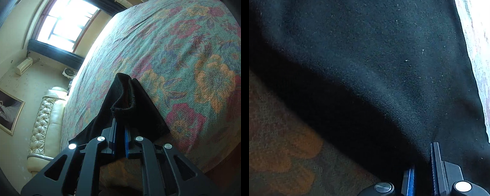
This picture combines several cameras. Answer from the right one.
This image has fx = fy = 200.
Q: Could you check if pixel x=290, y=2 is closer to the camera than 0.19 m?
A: yes
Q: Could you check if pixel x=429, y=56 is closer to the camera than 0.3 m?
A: yes
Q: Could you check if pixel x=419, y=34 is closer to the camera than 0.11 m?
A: no
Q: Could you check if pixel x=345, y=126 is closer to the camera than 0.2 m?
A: yes
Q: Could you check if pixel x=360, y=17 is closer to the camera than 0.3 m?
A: yes
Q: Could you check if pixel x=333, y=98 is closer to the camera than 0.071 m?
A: no
